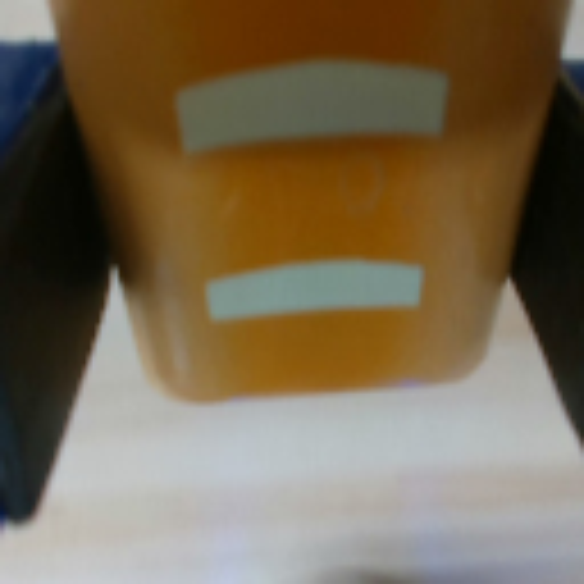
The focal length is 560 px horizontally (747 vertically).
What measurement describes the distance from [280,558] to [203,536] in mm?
48

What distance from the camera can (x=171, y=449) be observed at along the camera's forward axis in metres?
0.271

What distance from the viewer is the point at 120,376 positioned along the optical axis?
0.241 meters

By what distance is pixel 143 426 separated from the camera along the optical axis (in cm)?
26.1

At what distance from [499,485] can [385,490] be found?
60 mm

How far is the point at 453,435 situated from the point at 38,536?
225mm

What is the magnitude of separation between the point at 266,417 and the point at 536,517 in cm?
16.5

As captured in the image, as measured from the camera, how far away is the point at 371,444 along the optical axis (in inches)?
10.81

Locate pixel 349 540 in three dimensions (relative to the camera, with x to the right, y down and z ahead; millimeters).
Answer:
(32, 107, 324)

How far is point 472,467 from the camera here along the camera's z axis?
11.31 inches

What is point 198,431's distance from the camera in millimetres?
264

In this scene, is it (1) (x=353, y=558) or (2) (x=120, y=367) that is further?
(1) (x=353, y=558)

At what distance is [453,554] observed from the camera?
335 millimetres

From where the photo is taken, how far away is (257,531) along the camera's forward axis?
1.034ft

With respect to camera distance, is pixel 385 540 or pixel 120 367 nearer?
pixel 120 367

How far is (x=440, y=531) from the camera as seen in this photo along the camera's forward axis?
0.321 m

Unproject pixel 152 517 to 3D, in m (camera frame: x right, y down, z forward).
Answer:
(-0.075, 0.091, 0.304)

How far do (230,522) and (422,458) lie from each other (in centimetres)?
10.7

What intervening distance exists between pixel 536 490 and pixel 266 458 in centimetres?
14.4

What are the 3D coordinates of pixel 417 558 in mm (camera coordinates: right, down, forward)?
(74, 119, 336)
